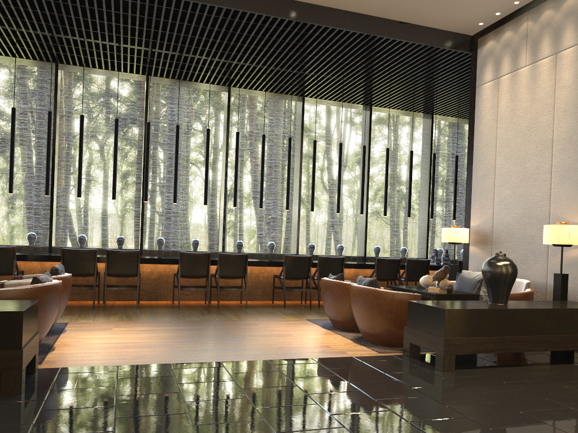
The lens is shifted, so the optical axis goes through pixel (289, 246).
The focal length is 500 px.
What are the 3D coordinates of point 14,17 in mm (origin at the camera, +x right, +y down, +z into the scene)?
(-3828, -3186, 6965)

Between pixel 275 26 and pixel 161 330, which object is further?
pixel 275 26

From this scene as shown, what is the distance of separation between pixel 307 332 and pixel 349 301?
0.60m

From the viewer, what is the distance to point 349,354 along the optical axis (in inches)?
183

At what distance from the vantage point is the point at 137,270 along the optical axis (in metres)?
7.19

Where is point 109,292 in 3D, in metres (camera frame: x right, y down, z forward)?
(-2.79, 0.72, 7.76)

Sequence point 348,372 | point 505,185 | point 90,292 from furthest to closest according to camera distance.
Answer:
1. point 90,292
2. point 505,185
3. point 348,372

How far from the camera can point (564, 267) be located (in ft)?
18.7

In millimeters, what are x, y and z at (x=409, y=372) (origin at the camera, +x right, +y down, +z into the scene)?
(973, 1021, 4034)

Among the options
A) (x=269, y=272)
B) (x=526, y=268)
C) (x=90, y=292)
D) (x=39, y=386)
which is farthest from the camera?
(x=269, y=272)

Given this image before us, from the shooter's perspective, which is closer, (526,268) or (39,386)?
(39,386)

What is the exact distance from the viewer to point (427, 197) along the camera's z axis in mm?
10929

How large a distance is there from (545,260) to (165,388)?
4.77 meters

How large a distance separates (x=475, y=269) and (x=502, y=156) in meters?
1.61

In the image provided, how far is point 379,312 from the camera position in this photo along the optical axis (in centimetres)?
495

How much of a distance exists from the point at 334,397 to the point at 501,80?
544 cm

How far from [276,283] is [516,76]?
4.76 metres

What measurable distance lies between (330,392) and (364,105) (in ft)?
26.5

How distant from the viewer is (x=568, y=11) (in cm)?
579

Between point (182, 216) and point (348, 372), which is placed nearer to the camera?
point (348, 372)

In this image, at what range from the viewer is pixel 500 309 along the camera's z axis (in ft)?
14.0

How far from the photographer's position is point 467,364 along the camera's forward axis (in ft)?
14.4

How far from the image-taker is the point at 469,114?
7373mm
